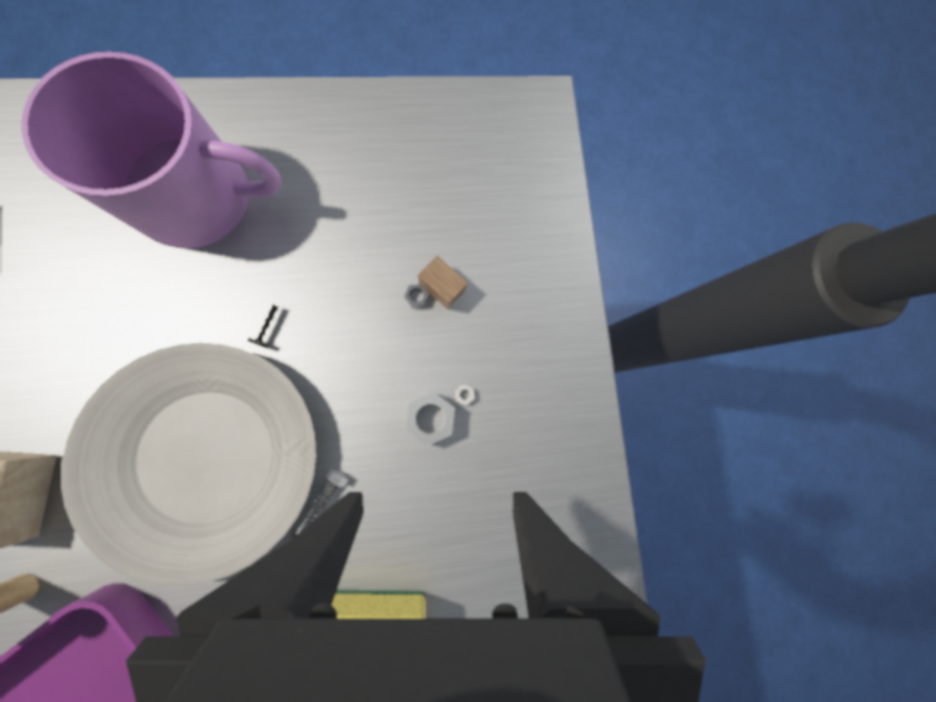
In the pointing direction, the distance still to close between the jaws and the nut at (430, 436) is 5 in.
Only counting the approach direction, the nut at (416, 288) is forward of the fingertip plane by 7 in.
To bring the tool in line with the bolt at (263, 328), nudge it left.
Looking down the gripper's axis, the fingertips are behind the mug by 7 in.
The left/right displacement of the bolt at (322, 499) relative to the tool tip is 3 in left.
Projected onto the approach axis, the distance from the fingertips to the bolt at (322, 499) comes to 5 in.
Along where the gripper points, the separation between its tips and the plate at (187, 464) is 5 in.
